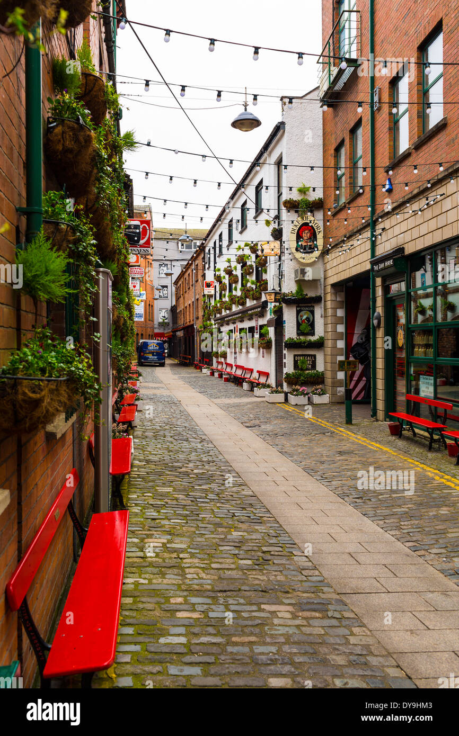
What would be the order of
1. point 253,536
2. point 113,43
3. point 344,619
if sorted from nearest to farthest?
point 344,619, point 253,536, point 113,43

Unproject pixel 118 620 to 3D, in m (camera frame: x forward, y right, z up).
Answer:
(2.91, -0.58, -1.33)

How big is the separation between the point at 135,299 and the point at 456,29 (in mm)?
12864

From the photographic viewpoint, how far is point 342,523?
6148 millimetres

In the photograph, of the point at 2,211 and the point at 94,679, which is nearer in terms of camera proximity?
the point at 2,211

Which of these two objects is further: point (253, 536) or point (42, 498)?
point (253, 536)

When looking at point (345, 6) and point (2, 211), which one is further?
point (345, 6)

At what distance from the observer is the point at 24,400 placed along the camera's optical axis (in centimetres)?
242

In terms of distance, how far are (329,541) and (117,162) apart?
6759mm

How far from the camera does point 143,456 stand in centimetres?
932

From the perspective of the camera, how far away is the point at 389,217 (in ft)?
40.3

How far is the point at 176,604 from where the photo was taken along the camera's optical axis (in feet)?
13.6

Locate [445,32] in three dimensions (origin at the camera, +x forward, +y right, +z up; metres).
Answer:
(9.46, 3.68, 5.72)

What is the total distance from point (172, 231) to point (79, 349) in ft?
255

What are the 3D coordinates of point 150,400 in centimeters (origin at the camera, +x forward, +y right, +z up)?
(1831, -261, -107)

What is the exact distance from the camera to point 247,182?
24.2 metres

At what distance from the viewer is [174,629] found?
376 centimetres

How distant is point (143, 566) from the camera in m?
4.80

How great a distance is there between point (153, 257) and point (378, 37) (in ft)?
184

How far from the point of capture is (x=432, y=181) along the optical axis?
10031 mm

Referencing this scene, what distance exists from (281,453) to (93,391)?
7042 millimetres

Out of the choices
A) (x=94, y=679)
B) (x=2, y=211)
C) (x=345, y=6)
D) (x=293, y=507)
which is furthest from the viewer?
(x=345, y=6)

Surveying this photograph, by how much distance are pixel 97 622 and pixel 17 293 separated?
175cm
